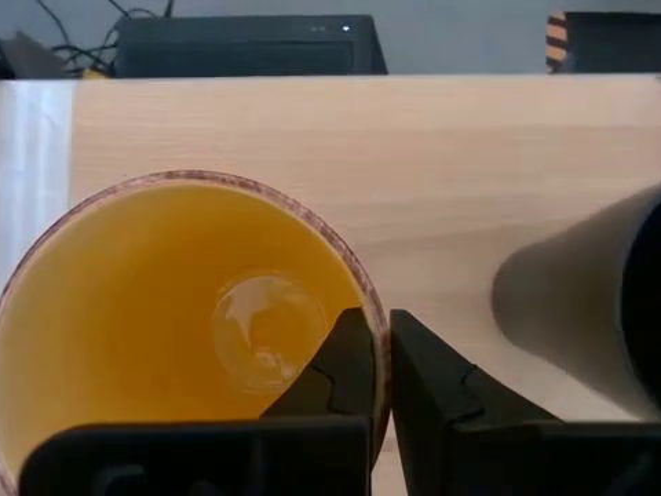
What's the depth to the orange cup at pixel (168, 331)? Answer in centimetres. 13.8 cm.
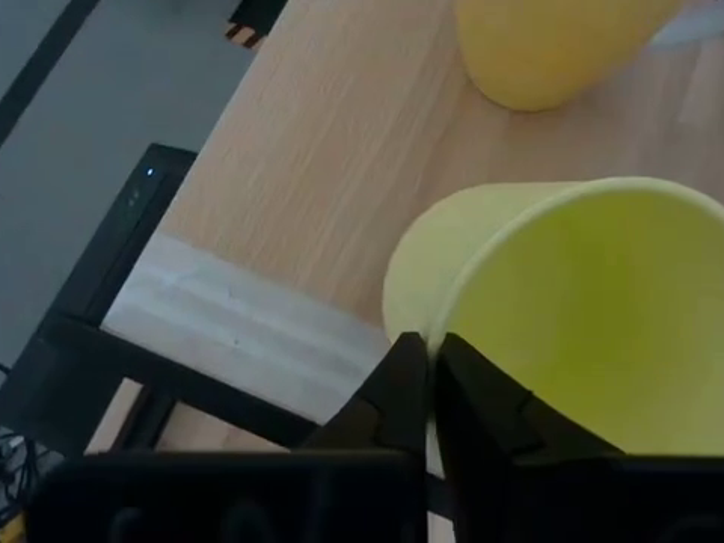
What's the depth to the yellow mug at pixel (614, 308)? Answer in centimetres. 14.5 cm.
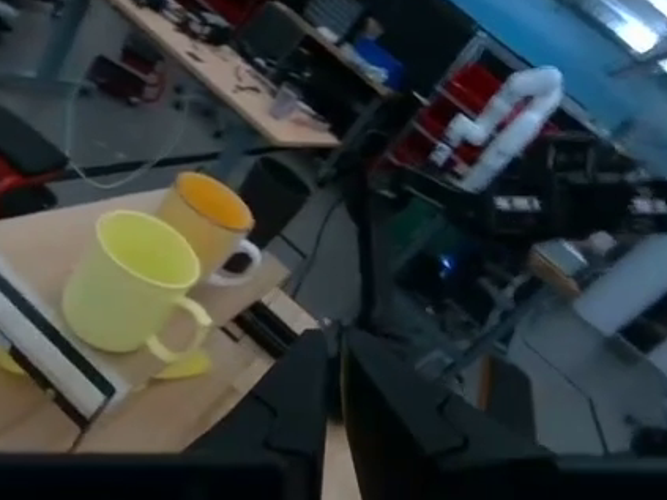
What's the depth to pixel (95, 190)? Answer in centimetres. 235.6 cm.
